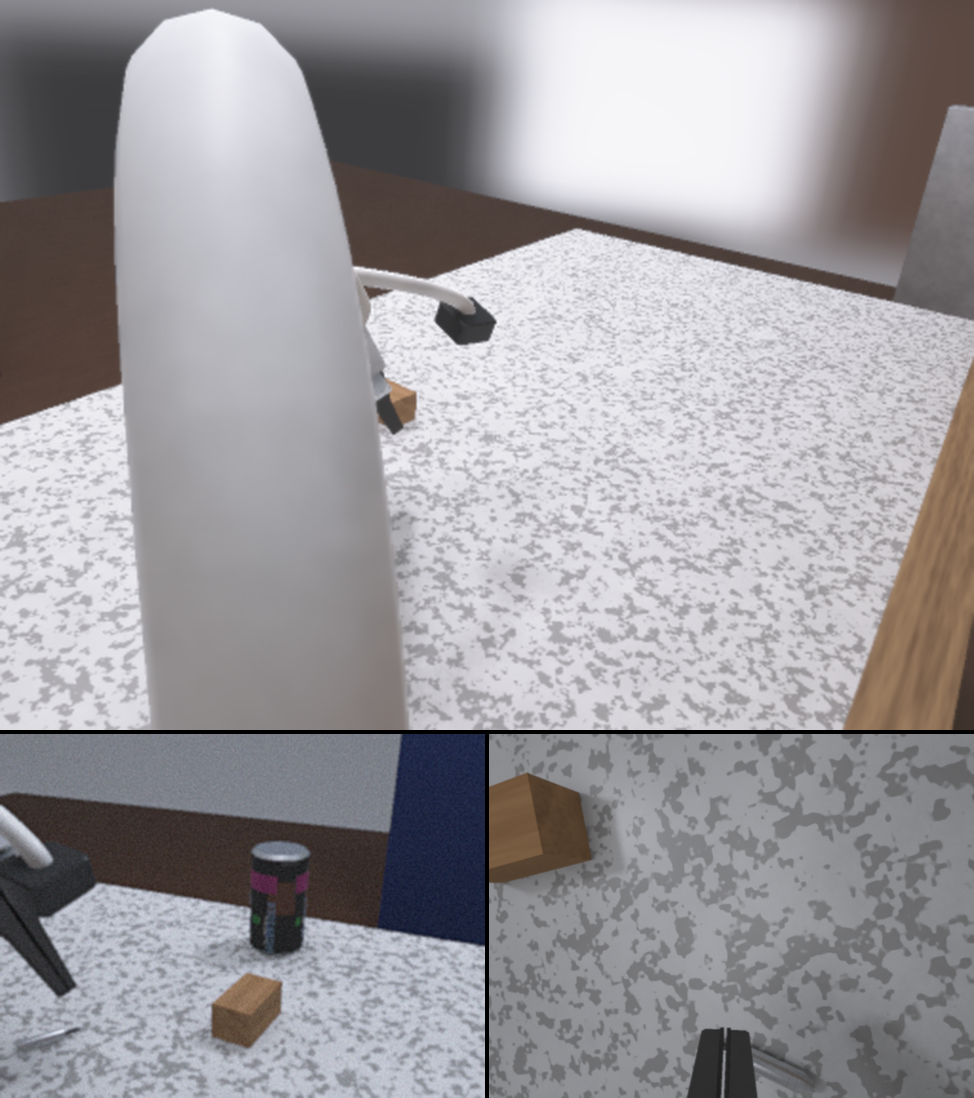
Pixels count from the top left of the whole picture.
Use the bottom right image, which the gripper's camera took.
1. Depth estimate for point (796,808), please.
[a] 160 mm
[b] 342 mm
[a] 160 mm
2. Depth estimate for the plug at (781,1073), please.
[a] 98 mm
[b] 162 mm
[b] 162 mm
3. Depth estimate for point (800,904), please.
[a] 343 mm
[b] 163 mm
[b] 163 mm
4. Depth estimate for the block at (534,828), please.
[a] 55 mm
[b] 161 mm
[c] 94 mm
[b] 161 mm
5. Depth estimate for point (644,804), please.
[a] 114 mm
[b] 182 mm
[b] 182 mm
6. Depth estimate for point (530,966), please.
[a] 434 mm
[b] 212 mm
[b] 212 mm
